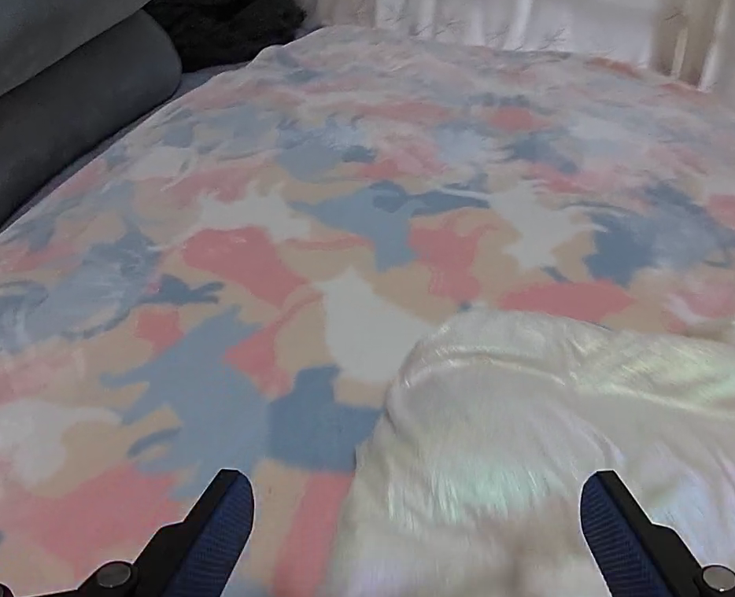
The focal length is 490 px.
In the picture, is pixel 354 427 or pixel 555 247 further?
pixel 555 247

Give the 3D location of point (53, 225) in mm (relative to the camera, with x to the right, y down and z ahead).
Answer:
(-343, -88, 446)

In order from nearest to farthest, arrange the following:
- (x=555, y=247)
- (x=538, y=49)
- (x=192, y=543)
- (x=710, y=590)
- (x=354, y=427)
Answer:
(x=710, y=590)
(x=192, y=543)
(x=354, y=427)
(x=555, y=247)
(x=538, y=49)

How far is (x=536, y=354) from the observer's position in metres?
0.233

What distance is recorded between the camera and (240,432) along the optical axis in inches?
10.29

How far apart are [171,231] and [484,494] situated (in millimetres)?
361

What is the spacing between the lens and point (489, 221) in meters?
0.419

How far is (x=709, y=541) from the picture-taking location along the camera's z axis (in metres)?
0.144

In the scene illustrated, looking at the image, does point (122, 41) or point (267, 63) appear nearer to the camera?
point (122, 41)

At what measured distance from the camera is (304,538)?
21.1 centimetres

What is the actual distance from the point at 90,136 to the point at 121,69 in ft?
0.403

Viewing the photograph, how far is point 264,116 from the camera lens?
1.945 ft

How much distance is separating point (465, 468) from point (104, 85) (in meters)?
0.713

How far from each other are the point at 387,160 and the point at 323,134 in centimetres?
9.7

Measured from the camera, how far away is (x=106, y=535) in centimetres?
20.4

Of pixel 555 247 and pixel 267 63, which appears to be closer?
pixel 555 247

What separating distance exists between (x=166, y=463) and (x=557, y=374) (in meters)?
0.215

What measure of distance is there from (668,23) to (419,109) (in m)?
0.779

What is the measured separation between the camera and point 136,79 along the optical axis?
652 millimetres

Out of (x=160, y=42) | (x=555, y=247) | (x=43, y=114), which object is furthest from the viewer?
(x=160, y=42)

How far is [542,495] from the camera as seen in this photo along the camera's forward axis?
0.181 metres

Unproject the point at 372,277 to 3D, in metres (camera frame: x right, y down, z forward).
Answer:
(0.004, -0.016, 0.372)

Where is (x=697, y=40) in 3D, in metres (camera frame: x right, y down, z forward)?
(0.754, -0.647, 0.833)
